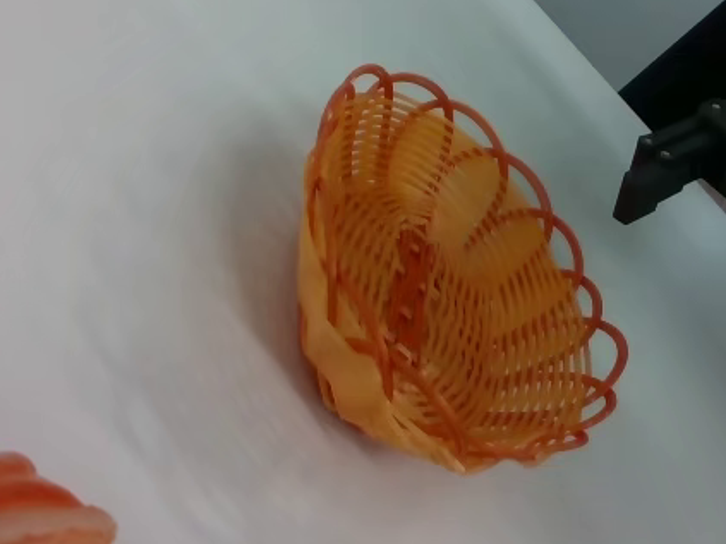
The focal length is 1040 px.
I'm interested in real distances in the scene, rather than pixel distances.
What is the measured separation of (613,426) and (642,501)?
34 mm

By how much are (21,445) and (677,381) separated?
344 mm

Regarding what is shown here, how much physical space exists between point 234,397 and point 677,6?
59.1 cm

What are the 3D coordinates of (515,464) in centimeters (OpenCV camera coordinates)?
(5.4, 6.8, 37.0)

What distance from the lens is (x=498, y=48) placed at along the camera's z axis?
2.032 ft

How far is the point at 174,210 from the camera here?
330 mm

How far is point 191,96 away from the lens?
0.373 metres

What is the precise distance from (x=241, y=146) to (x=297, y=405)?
107 mm

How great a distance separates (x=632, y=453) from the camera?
0.430 meters

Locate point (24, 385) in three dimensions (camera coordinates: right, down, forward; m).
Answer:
(-0.080, 0.027, 0.255)

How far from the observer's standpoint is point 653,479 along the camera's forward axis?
0.429 metres

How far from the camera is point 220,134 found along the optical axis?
1.218 feet

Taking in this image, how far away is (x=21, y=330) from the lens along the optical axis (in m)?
0.264

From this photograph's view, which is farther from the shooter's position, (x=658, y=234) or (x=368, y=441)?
(x=658, y=234)

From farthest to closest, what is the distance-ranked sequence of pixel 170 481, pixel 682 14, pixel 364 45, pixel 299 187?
1. pixel 682 14
2. pixel 364 45
3. pixel 299 187
4. pixel 170 481

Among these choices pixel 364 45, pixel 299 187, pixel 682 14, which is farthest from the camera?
pixel 682 14

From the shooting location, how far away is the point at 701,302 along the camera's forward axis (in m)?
0.588

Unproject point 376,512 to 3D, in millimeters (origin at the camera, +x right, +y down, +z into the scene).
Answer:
(4, 70, 309)

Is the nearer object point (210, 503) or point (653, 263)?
point (210, 503)

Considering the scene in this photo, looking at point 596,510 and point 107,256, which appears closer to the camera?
point 107,256

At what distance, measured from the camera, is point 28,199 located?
0.958 ft

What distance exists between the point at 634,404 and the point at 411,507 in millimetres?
173

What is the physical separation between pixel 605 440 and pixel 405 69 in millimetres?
205
